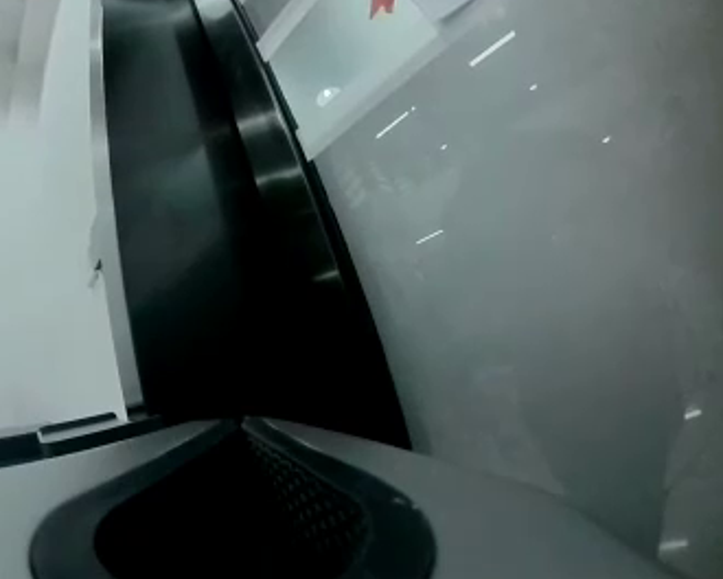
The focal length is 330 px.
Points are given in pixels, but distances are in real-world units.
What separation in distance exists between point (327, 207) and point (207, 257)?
15.7 cm

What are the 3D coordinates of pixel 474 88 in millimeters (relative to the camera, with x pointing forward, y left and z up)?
(291, -116, 180)

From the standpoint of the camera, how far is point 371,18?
1.075 ft

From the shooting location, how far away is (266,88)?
41.8cm

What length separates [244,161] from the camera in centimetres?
44.3

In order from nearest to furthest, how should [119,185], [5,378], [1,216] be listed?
[119,185] < [5,378] < [1,216]

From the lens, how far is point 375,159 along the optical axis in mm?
359

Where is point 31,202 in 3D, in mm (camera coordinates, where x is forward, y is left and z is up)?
(2160, 3255, 853)

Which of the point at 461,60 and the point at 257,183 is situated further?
the point at 257,183

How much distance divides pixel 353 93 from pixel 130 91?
0.299 m

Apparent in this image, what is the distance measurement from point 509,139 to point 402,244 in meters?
0.142

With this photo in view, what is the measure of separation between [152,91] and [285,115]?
0.198 meters

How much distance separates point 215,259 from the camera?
1.148 feet

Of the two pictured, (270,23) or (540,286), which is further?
(270,23)

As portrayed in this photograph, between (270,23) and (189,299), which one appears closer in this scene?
(189,299)

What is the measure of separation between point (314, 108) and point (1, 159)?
422.9 centimetres

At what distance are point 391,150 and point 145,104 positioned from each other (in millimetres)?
327

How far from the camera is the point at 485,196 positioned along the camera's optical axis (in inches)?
11.98

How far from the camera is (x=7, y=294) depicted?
181.1 centimetres

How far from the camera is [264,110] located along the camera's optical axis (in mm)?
423

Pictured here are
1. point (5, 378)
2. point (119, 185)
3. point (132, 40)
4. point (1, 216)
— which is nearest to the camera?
point (119, 185)

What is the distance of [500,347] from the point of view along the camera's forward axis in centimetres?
31.3

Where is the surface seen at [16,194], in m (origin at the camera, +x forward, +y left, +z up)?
(2.096, 3.489, 0.967)
